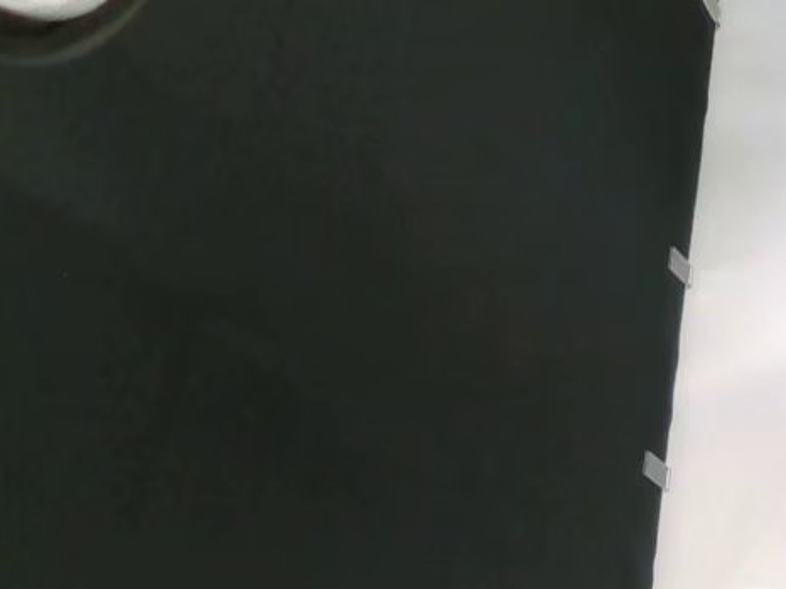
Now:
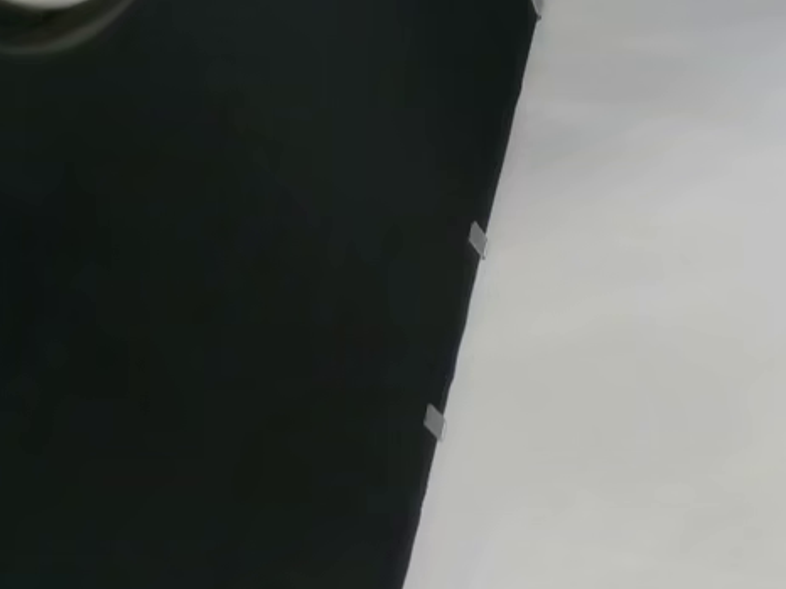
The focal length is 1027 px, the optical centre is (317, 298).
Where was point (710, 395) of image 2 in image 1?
out of view
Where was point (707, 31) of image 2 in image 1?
out of view
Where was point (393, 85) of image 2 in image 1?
[560, 114]
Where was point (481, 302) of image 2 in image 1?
[693, 335]
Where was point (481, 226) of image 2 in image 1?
[682, 252]
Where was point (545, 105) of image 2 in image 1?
[737, 115]
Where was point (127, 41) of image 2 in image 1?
[265, 102]
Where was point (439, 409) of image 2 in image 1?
[659, 456]
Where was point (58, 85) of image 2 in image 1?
[198, 153]
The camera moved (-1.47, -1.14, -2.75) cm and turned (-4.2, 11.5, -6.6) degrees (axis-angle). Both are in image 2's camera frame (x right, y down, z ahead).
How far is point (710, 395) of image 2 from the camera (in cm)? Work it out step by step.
Same point in image 1: out of view, so can't triangulate
Estimated depth ~ 73.1 cm
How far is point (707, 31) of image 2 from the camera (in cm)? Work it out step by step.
Same point in image 1: out of view, so can't triangulate
Estimated depth ~ 84.2 cm
